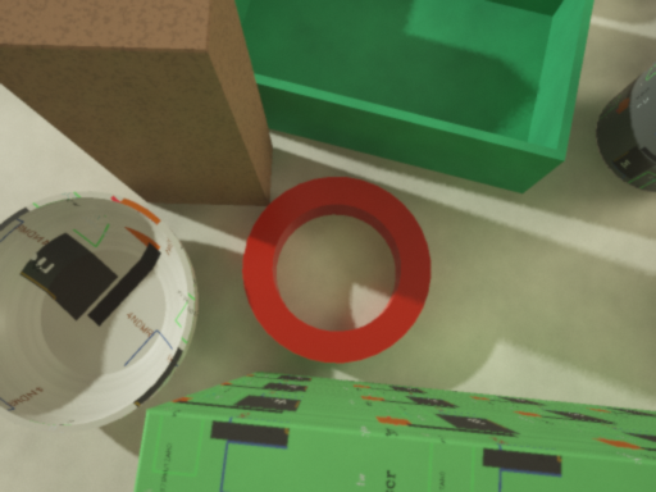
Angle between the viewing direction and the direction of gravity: 12 deg
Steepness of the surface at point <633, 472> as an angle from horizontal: 0 deg
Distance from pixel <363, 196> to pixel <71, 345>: 20.0 cm
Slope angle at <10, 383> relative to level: 62 deg
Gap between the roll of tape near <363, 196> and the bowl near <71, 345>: 2.6 cm
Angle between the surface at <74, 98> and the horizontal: 90 deg
